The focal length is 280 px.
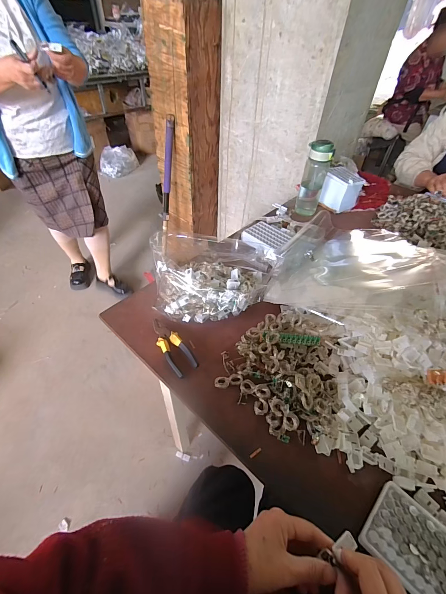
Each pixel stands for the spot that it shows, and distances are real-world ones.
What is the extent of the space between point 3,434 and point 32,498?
0.301 meters

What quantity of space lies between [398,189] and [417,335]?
2.944 feet

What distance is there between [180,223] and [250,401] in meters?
1.188

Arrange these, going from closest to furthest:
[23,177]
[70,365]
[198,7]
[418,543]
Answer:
[418,543]
[198,7]
[23,177]
[70,365]

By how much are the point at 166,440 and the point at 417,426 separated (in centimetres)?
93.0

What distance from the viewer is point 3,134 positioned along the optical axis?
1035 mm

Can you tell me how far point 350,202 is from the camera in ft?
3.185

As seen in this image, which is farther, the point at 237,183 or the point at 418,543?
the point at 237,183

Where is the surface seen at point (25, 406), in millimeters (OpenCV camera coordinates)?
(-852, 471, 1208)

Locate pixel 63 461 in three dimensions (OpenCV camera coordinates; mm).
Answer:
(-606, 628, 1066)

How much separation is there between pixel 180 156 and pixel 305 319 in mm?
992

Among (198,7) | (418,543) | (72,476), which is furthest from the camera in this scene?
(72,476)

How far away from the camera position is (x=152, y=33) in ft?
3.338

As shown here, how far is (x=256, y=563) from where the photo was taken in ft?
0.939

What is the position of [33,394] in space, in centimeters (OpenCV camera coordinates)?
(-84.6, 43.3, 124.7)

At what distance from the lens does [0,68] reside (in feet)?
2.624

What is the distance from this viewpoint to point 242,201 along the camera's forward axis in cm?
133.8

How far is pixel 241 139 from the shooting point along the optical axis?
1170 mm

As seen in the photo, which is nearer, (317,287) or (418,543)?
(418,543)

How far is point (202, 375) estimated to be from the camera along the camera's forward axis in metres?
0.535

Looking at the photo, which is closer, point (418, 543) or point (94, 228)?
point (418, 543)

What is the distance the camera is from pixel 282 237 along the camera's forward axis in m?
0.810

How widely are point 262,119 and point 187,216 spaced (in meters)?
0.555
